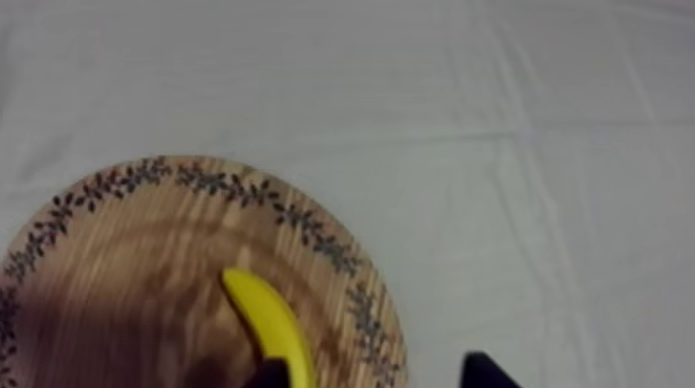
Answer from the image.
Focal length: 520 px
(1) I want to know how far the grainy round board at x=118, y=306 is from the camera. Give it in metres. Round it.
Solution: About 0.36 m
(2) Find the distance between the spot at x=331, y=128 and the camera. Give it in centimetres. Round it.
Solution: About 49 cm
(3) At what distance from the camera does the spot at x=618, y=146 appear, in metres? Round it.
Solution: About 0.56 m
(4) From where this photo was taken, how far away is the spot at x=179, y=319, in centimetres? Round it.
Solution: About 37 cm
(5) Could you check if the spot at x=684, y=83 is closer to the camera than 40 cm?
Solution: No
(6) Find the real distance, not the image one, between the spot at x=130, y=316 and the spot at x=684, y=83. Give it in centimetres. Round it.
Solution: About 79 cm
